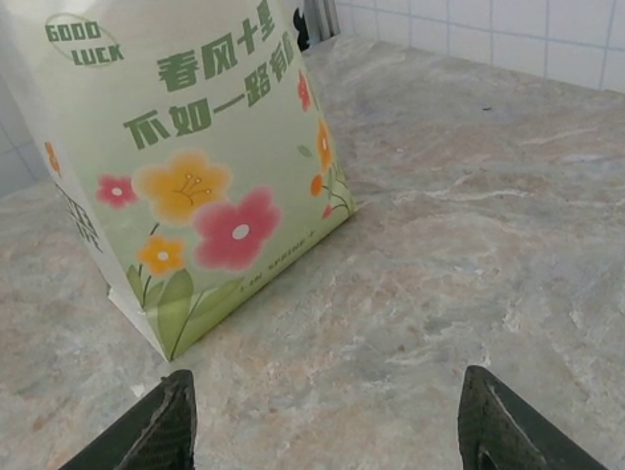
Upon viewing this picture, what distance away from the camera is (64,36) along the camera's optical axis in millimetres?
235

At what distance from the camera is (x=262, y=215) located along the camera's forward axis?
35.7 cm

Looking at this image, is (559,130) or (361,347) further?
(559,130)

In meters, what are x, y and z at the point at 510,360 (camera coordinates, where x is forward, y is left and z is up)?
(0.329, -0.124, -0.079)

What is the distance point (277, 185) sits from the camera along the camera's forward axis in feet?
1.162

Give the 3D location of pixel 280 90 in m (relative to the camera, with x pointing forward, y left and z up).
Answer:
(0.318, 0.020, 0.089)

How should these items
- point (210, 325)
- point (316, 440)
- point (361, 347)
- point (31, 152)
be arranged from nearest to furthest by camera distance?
point (316, 440) → point (361, 347) → point (210, 325) → point (31, 152)

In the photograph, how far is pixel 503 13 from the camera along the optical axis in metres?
0.620

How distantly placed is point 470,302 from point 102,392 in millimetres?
272

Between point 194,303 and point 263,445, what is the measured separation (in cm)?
10.7

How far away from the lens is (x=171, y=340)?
14.93 inches

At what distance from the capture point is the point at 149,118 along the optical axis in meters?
0.269

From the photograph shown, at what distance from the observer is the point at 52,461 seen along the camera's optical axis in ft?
1.139

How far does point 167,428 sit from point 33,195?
0.651 m

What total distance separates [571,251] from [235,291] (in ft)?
0.822

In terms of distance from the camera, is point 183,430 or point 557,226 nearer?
point 183,430

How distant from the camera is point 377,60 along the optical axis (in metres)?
0.738

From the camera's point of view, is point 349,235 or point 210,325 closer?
point 210,325

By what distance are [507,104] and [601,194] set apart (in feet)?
0.602

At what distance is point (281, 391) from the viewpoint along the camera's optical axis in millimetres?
349

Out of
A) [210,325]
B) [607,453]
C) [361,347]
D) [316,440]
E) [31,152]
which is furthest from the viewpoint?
[31,152]

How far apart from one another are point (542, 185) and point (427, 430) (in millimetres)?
250

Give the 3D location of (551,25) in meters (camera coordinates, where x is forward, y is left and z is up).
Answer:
(0.579, -0.275, 0.241)
